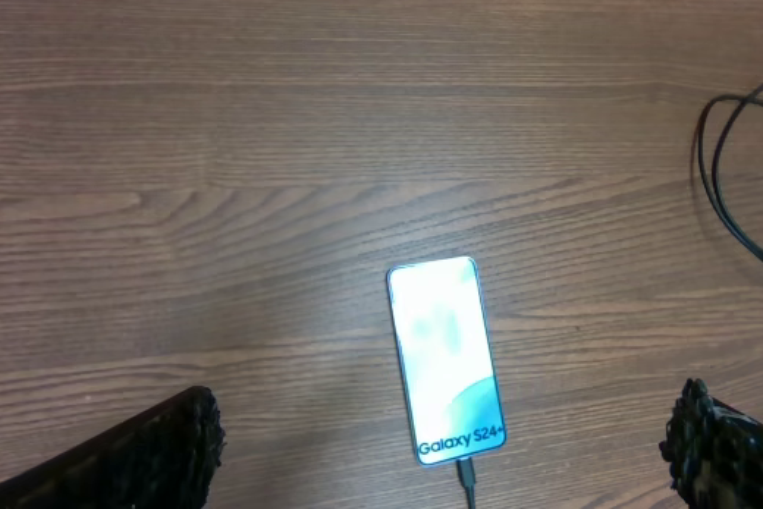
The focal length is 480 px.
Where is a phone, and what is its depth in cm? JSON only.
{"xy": [440, 324], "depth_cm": 38.9}
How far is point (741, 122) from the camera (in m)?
0.525
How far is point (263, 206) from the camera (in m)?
0.378
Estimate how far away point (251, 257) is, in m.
0.369
